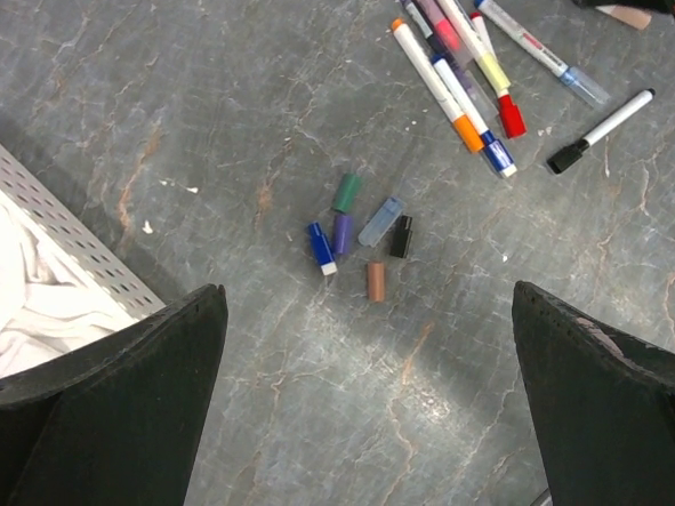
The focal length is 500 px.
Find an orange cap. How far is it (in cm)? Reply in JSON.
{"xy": [464, 128], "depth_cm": 39.1}
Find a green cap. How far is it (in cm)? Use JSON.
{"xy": [350, 185], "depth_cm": 38.9}
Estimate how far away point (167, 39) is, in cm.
39.3
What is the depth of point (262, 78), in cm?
39.5
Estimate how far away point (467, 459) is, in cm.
40.1
